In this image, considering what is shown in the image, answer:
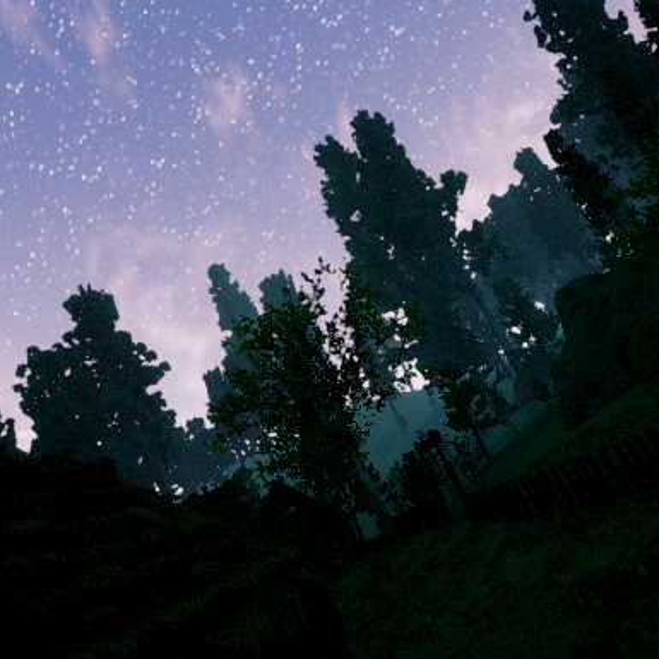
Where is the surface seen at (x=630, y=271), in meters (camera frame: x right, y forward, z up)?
(28.69, 49.11, 5.51)

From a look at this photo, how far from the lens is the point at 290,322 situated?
99.0 ft

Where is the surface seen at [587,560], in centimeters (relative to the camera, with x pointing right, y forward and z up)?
(578, 1206, -511)

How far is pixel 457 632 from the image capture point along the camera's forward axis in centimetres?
1430

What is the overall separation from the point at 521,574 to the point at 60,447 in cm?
8182

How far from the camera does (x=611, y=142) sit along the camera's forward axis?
69232 mm

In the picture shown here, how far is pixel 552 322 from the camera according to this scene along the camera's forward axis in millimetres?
76258

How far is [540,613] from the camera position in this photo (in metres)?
12.1

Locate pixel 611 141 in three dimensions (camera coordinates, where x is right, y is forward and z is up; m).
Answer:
(36.44, 65.56, 24.21)

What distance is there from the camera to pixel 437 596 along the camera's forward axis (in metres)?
17.7

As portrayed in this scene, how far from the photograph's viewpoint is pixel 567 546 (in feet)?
43.3

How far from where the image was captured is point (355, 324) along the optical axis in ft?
113

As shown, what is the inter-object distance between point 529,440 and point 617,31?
5334 cm

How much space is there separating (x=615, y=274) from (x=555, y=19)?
40.6 metres

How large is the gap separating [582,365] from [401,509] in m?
38.1

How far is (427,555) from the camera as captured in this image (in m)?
21.5
